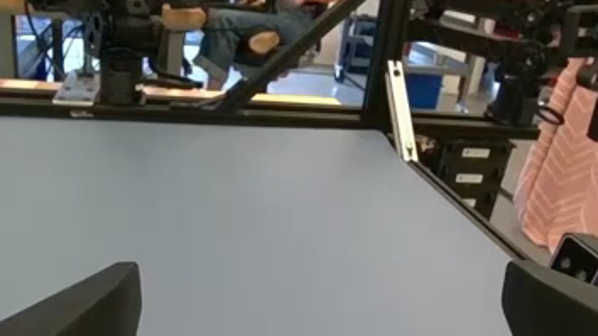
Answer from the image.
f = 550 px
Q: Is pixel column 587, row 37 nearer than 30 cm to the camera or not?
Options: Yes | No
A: No
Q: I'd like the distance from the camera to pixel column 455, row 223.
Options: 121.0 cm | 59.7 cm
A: 59.7 cm
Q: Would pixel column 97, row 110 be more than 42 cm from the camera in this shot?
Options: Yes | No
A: Yes
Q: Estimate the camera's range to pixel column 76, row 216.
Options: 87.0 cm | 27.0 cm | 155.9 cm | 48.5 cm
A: 48.5 cm
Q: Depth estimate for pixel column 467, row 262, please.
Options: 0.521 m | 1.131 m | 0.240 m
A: 0.521 m
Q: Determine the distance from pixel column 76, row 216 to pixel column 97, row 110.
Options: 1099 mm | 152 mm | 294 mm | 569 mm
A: 294 mm
